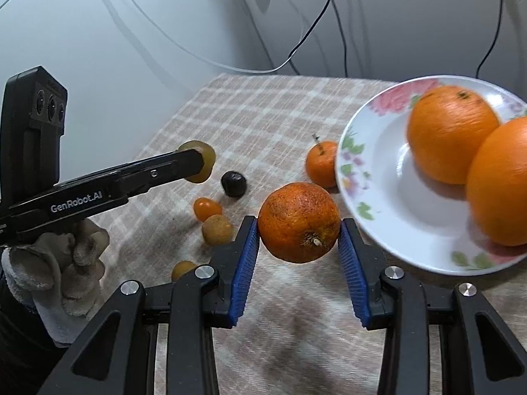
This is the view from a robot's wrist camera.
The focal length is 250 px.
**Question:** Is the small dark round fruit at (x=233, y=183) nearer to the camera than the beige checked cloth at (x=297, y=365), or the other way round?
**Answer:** beige checked cloth

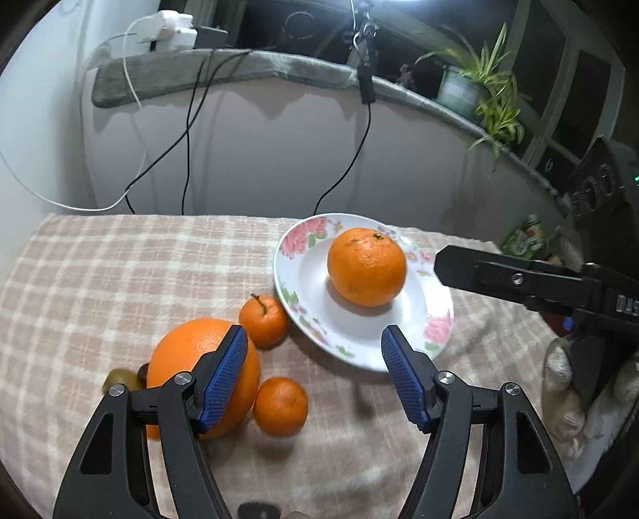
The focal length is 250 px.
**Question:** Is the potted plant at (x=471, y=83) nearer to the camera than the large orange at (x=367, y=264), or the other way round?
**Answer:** large orange

